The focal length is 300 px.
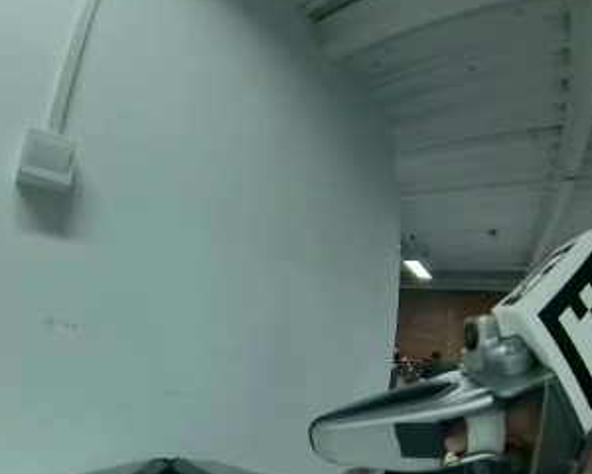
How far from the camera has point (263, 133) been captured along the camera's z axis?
924 millimetres

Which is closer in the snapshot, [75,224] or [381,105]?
[75,224]

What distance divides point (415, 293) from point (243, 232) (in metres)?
5.455

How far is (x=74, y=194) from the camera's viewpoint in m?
0.420

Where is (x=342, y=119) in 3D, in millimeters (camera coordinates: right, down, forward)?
(233, -549, 1503)

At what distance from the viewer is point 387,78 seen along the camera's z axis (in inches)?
77.24

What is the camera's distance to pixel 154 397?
1.589ft

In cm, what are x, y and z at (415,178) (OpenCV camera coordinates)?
(112.9, -56.1, 304.2)

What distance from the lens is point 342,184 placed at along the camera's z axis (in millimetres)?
1373

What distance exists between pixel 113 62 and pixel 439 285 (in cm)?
578.5

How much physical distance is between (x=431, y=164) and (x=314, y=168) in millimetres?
2019

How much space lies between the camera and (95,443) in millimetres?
358

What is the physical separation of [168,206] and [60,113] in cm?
27.6

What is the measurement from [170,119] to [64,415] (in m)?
0.650

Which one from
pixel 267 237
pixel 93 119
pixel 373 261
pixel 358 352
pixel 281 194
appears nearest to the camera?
pixel 93 119

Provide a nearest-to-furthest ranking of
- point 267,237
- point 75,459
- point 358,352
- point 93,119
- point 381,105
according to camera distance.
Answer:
point 75,459, point 93,119, point 267,237, point 358,352, point 381,105

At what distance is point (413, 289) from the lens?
5.683 metres

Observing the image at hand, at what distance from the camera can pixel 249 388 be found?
0.732 m

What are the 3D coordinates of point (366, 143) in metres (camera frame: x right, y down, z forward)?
(0.388, -0.506, 1.747)

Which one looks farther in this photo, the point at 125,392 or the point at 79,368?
the point at 125,392

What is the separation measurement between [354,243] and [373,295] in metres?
0.352

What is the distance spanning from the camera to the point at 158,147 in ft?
1.943

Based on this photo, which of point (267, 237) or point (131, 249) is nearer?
point (131, 249)
